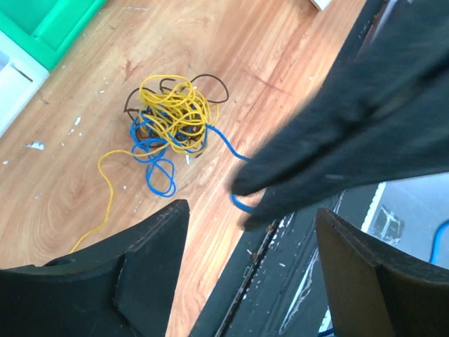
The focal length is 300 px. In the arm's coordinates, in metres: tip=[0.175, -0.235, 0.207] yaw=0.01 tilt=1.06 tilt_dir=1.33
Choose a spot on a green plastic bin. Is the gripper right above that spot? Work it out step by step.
Green plastic bin: at (43, 24)
Going straight down, the gripper lands at: (180, 209)
Offset right in the image ≈ -0.132 m
Offset up in the image ≈ 0.150 m
Image right, in the arm's axes = (cos(yaw), sin(yaw)) = (cos(0.01), sin(0.01)) = (1.000, 0.010)
Image up, in the arm's axes = (-sin(yaw), cos(yaw)) = (-0.010, 1.000)
Move = offset right × image right + offset up × image up = -0.132 × (1.000, 0.010) + 0.150 × (-0.010, 1.000) = (-0.134, 0.149) m
Goal = tip + move = (0.175, -0.235) + (-0.134, 0.149) = (0.041, -0.086) m
Distance to move = √((-0.134)² + 0.149²) = 0.200 m
Lined up (within 0.02 m)? 0.200 ≥ 0.02, so no
